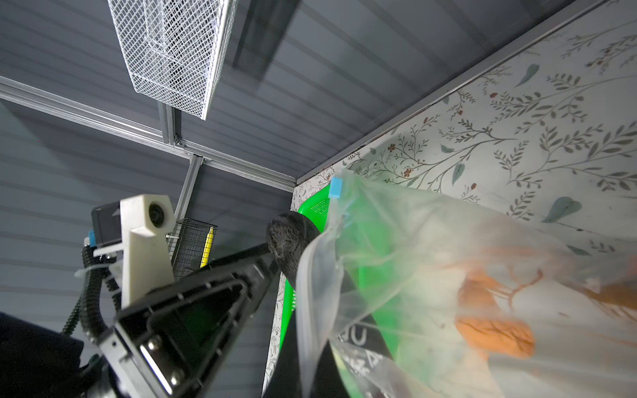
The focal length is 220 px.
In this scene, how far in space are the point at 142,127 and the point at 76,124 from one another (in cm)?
16.8

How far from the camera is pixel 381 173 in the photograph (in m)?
0.473

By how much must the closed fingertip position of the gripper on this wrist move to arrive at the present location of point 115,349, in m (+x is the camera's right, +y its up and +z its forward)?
(-0.107, -0.032, 0.032)

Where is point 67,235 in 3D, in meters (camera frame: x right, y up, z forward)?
(-0.643, -0.105, 0.599)

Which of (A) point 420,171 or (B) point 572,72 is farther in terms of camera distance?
(A) point 420,171

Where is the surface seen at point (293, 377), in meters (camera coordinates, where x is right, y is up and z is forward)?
(-0.003, -0.047, 0.060)

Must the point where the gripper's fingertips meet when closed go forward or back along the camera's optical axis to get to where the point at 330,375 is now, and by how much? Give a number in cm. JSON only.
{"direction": "back", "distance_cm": 3.3}

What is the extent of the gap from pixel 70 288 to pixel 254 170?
1.953 feet

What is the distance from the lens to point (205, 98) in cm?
34.0

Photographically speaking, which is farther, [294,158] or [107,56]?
[294,158]

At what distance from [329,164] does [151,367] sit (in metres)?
0.618

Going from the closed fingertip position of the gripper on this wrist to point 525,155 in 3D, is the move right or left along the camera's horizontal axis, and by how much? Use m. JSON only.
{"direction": "right", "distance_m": 0.260}

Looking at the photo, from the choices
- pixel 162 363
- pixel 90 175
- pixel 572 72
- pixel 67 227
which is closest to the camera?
pixel 162 363

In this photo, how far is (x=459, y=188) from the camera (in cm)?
32.1

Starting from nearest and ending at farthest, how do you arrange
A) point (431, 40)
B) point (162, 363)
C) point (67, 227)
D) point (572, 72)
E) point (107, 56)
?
point (162, 363), point (572, 72), point (431, 40), point (107, 56), point (67, 227)

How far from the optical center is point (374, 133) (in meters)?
0.541

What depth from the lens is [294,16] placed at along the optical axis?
34.3 centimetres

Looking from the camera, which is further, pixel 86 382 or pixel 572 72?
pixel 572 72

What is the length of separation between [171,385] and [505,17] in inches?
19.82

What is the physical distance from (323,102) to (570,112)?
377 mm

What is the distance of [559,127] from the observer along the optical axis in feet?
0.799

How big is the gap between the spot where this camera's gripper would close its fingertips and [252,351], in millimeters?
818

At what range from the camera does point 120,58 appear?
18.49 inches

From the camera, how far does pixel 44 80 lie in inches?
22.38

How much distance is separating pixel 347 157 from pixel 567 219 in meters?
0.429

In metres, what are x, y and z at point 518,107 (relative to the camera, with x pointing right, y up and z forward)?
(0.268, 0.102, 0.283)

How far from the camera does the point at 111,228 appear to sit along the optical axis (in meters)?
0.166
